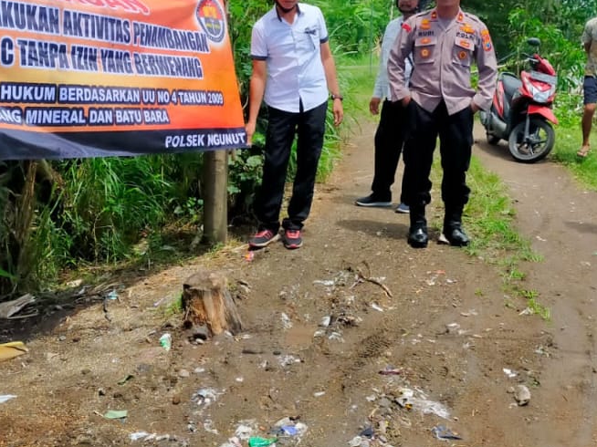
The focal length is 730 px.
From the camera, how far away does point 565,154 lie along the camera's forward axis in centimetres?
876

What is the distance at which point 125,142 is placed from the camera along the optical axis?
158 inches

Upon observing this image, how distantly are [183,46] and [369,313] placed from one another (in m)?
1.95

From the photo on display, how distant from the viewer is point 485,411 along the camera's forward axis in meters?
3.30

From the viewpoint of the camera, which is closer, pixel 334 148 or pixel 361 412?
pixel 361 412

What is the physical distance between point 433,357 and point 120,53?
2292mm

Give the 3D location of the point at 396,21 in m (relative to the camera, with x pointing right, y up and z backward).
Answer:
(0.84, 1.75, -6.27)

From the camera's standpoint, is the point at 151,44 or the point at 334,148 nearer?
the point at 151,44

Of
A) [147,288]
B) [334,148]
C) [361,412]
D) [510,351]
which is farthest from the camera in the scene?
[334,148]

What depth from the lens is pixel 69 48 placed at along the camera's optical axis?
360cm

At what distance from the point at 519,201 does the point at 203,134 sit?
346cm

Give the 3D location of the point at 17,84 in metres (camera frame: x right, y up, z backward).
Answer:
(-1.34, 0.66, -3.36)

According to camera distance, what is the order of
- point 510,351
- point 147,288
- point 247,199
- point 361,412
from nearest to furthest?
point 361,412, point 510,351, point 147,288, point 247,199

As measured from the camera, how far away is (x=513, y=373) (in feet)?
11.9

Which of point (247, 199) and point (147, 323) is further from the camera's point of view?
point (247, 199)

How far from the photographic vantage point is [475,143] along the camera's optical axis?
9.84m

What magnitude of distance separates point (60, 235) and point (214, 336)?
5.04 feet

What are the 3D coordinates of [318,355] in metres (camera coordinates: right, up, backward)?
(0.09, -0.65, -3.73)

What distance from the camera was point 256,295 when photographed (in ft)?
14.2

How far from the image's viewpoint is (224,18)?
4756 mm

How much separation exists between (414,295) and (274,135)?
1.38m

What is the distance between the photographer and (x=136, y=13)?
4.03 meters

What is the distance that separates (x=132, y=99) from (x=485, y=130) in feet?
22.9
